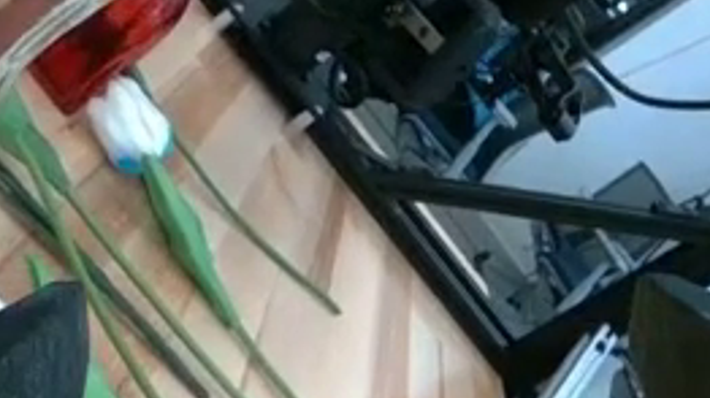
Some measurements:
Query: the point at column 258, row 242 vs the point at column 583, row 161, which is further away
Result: The point at column 583, row 161
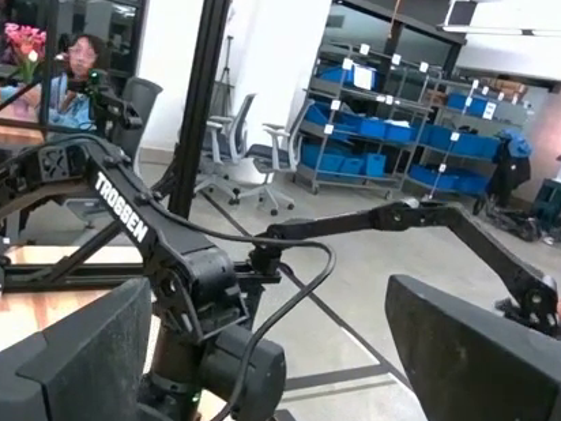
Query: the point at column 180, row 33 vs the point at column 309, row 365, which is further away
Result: The point at column 180, row 33
